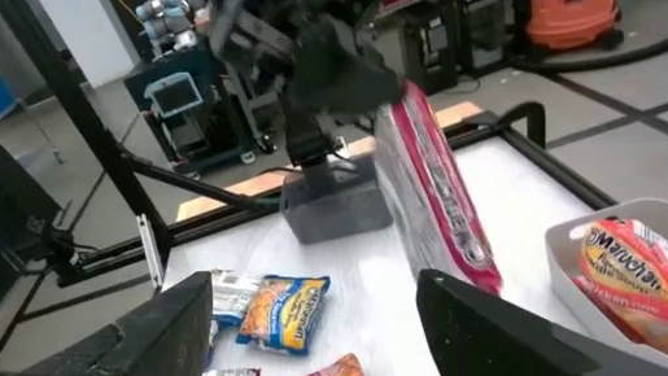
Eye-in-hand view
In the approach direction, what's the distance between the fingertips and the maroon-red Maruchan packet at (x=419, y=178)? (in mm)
Approx. 137 mm.
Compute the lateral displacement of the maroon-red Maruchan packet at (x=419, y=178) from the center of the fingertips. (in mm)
I'd say 74 mm to the right.
